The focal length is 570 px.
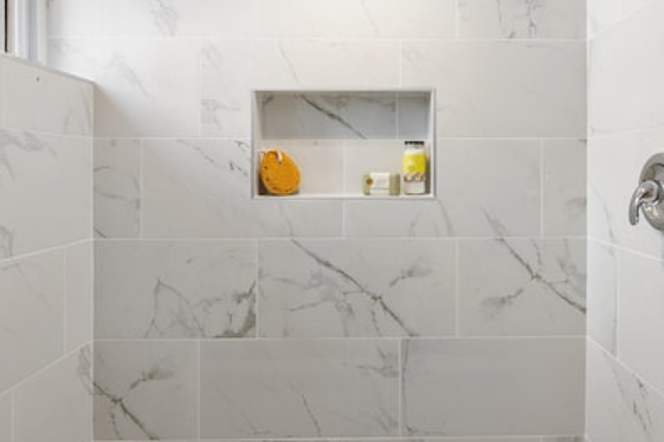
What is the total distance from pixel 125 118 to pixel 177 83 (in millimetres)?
185

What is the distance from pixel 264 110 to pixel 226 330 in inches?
27.2

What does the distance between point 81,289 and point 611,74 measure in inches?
62.8

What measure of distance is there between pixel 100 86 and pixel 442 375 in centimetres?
133

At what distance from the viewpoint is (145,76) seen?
5.69 ft

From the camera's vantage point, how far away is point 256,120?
1.73 m

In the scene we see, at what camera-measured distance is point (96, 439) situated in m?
1.78

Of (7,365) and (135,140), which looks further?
(135,140)

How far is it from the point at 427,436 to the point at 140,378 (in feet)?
2.86

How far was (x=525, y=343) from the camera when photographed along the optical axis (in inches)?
65.9

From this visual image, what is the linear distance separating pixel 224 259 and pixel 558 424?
112 cm

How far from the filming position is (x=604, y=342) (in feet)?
5.05

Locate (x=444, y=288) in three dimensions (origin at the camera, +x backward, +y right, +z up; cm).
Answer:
(-169, 34, -20)

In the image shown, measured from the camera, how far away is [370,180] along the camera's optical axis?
5.76 ft

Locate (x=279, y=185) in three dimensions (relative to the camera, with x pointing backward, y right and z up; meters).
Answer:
(-1.75, -0.15, 0.11)

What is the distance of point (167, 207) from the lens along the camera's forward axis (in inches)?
68.5

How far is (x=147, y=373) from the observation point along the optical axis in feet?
5.76

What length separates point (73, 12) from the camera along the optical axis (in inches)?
68.6

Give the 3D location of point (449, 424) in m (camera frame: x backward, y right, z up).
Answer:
(-1.70, 0.36, -0.61)

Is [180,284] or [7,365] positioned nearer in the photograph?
[7,365]

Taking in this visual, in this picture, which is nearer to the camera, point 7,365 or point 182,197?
point 7,365
